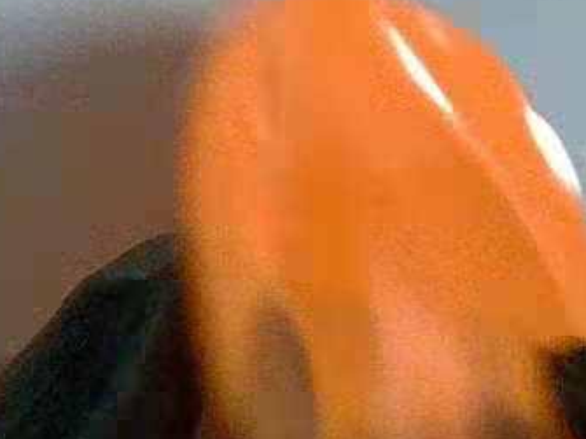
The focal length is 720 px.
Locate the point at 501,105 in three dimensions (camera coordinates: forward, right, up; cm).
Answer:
(21.7, 6.5, 3.6)

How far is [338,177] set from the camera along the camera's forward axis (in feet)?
0.509

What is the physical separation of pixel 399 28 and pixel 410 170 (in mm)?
44

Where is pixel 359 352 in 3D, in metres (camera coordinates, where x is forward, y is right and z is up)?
(0.131, 0.012, -0.024)

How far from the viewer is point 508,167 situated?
0.208 metres

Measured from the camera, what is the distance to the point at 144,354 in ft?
0.238

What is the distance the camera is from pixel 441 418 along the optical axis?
0.436 ft

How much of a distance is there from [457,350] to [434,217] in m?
0.040

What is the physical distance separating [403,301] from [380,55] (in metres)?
0.071

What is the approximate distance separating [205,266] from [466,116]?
137mm

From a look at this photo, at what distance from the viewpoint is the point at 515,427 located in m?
0.142

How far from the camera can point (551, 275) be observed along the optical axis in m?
0.194

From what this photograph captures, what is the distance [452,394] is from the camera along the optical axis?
0.138 metres

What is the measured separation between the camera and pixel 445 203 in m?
0.182

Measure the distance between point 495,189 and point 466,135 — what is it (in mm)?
18

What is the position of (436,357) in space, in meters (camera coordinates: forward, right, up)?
(0.142, 0.029, -0.028)

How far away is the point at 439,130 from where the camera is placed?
19.5cm

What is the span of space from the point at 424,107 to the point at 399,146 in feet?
0.069
